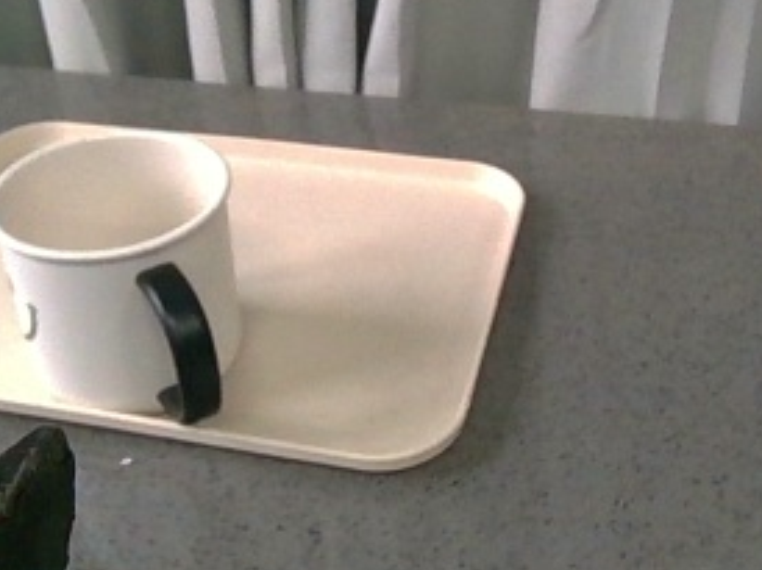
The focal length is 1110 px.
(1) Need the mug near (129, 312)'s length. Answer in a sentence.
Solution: At full length, the mug near (129, 312) measures close to 11.5 cm.
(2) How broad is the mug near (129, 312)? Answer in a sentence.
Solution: The true width of the mug near (129, 312) is 8.2 cm.
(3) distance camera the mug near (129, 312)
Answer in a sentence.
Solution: The estimated depth of the mug near (129, 312) from the camera is 41.7 cm.
